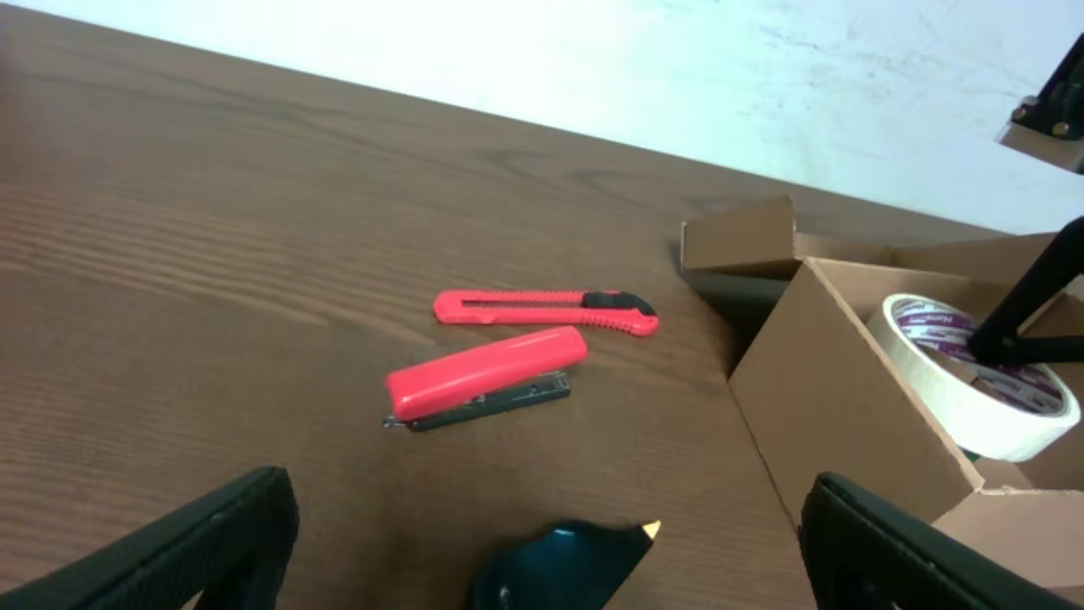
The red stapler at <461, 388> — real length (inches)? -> 3.9
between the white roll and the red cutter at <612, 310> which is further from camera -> red cutter
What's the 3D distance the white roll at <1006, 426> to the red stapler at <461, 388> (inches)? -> 9.7
